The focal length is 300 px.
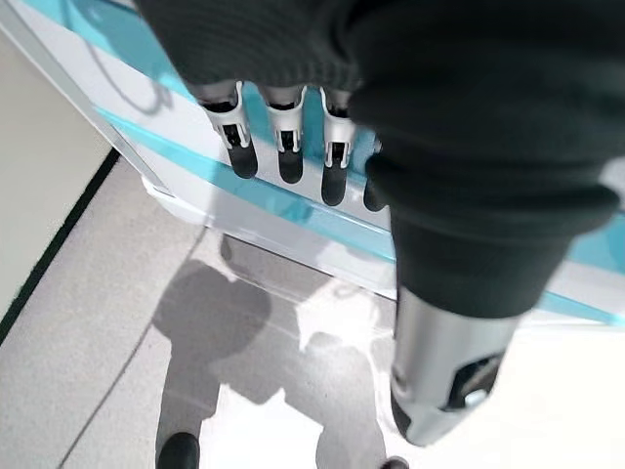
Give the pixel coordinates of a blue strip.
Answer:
(304, 210)

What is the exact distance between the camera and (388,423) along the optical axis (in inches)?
24.94

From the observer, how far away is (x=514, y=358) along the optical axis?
2.206 feet
